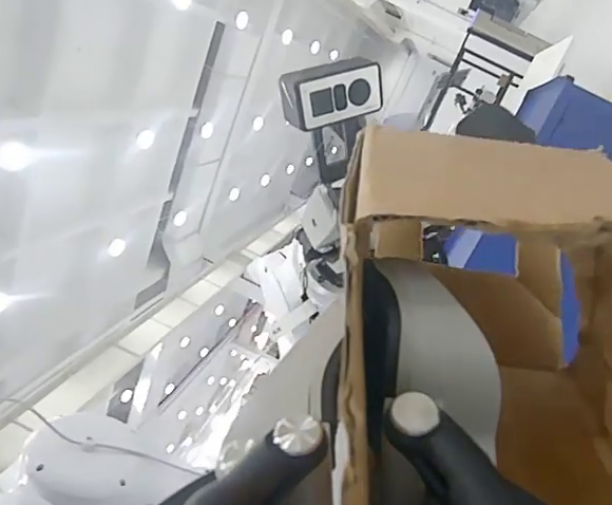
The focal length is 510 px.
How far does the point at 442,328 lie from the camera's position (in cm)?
10.0

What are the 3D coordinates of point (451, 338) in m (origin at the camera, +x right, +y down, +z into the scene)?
(0.030, 0.016, 0.098)

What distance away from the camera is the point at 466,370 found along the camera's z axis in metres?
0.093

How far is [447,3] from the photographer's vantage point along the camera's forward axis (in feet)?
20.996

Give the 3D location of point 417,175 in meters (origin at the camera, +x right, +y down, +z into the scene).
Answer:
(0.026, -0.017, 0.111)

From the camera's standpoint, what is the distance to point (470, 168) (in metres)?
0.116

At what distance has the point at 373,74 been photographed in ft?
1.127

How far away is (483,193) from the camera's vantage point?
0.330 ft

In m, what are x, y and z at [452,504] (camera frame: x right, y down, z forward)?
(0.022, 0.037, 0.071)

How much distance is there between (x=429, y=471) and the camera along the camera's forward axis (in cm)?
7.6

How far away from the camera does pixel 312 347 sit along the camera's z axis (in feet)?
0.351

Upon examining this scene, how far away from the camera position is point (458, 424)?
8.9 centimetres
